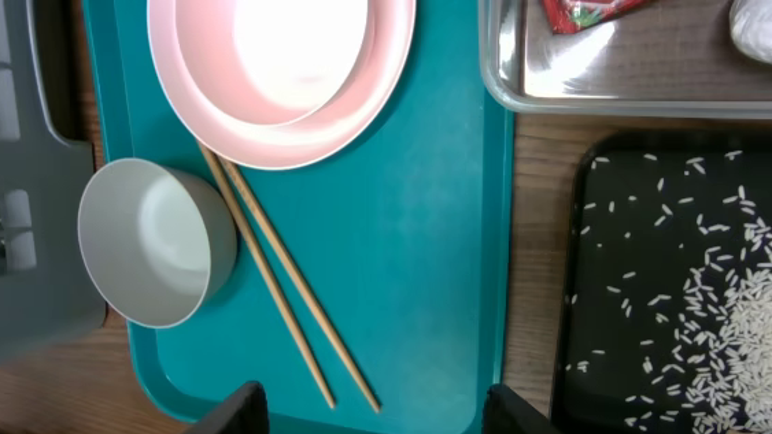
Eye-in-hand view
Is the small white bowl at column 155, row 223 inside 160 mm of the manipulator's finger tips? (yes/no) No
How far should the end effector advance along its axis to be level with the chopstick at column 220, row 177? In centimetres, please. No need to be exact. Approx. 24 cm.
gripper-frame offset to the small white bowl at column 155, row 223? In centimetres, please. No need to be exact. It's 18 cm left, 6 cm down and 26 cm forward in the gripper's frame.
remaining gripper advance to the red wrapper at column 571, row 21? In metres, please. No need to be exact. About 0.19 m.
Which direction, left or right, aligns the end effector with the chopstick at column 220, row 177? I'm going with left.
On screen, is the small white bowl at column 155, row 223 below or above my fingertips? The small white bowl at column 155, row 223 appears above the fingertips in the image.
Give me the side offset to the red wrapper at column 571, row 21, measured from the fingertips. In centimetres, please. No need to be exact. That's 10 cm right.
